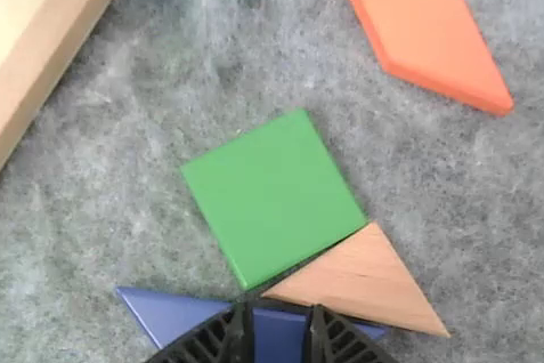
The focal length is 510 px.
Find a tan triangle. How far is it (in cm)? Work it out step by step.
Position in the image: (356, 285)
Endpoints: (356, 316), (377, 225)
Apparent size = sqrt((377 - 356)**2 + (316 - 225)**2) = 93 px
Real size ~ 2.4 cm
Distance from the camera = focal length * real size / apparent size = 510 * 2.4 / 93 = 13.2 cm
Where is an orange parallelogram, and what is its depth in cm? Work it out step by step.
Position in the image: (419, 27)
Endpoints: (377, 59), (470, 15)
Apparent size = sqrt((470 - 377)**2 + (59 - 15)**2) = 103 px
Real size ~ 2.7 cm
Distance from the camera = focal length * real size / apparent size = 510 * 2.7 / 103 = 13.4 cm
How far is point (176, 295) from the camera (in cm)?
13.1
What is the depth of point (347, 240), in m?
0.131
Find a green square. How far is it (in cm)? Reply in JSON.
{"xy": [273, 193], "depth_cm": 13.1}
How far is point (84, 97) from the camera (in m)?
0.140
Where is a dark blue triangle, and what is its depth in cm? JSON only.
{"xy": [170, 313], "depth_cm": 12.8}
